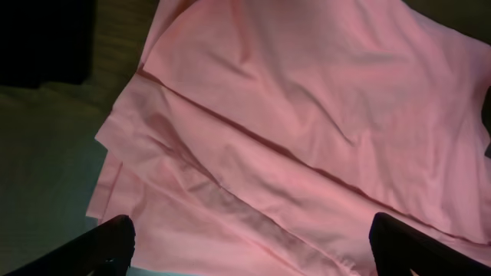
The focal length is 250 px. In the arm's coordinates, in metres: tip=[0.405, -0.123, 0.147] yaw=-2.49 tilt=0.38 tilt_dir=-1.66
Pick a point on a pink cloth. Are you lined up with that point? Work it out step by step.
Pink cloth: pixel (292, 126)
Where the gripper would land: (205, 146)
Offset right in the picture ≈ 0.088 m
Offset up in the picture ≈ 0.018 m
Picture right, in the arm's axes = (cos(yaw), sin(yaw)) = (cos(-2.49), sin(-2.49)) = (-0.795, -0.606)
Picture up, in the arm's axes = (-sin(yaw), cos(yaw)) = (0.606, -0.795)
Move = offset right × picture right + offset up × picture up = 0.088 × (-0.795, -0.606) + 0.018 × (0.606, -0.795) = (-0.059, -0.068) m
Target = tip + move = (0.405, -0.123) + (-0.059, -0.068) = (0.346, -0.191) m
Length of the move = √((-0.059)² + (-0.068)²) = 0.090 m
Lined up (within 0.02 m)? 0.090 ≥ 0.02, so no
